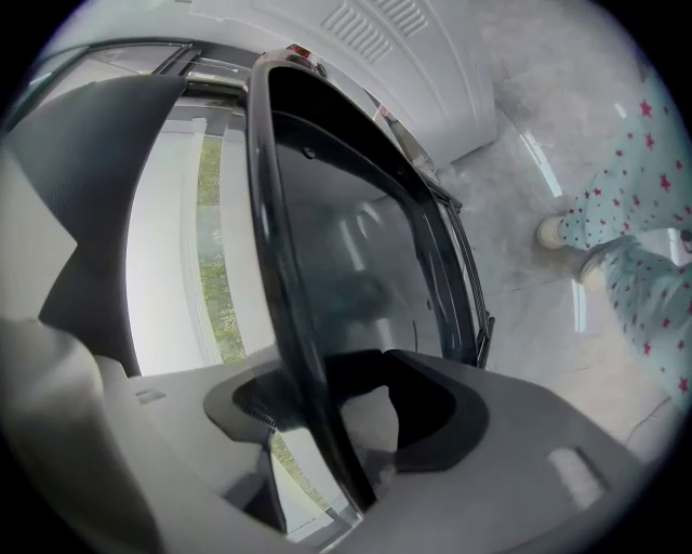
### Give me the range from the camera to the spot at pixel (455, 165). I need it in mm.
489 mm

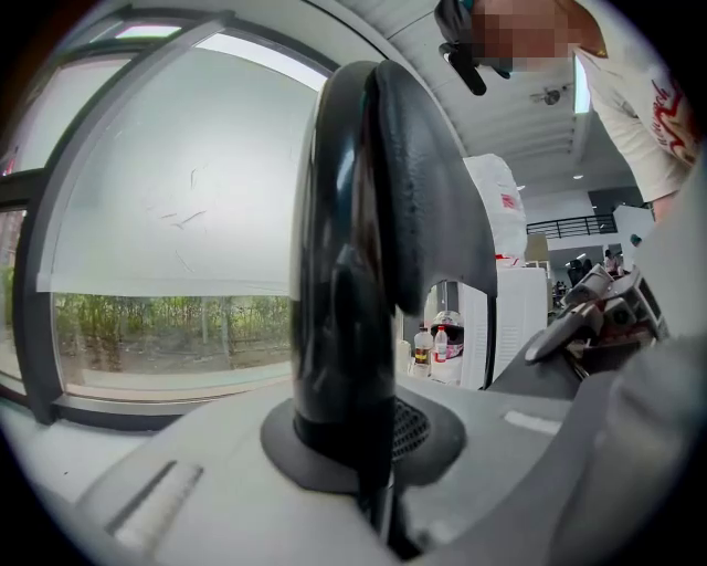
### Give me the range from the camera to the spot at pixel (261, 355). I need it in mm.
484 mm

